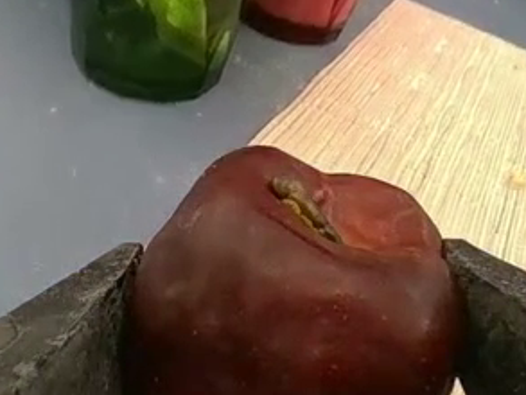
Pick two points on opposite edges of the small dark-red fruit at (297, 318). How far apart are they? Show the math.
True size ≈ 5.0 cm
Endpoints: (128, 318), (458, 318)
Size in the image = 458 - 128 = 330 px
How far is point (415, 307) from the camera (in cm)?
8.1
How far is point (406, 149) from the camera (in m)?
0.247
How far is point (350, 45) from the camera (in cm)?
31.1
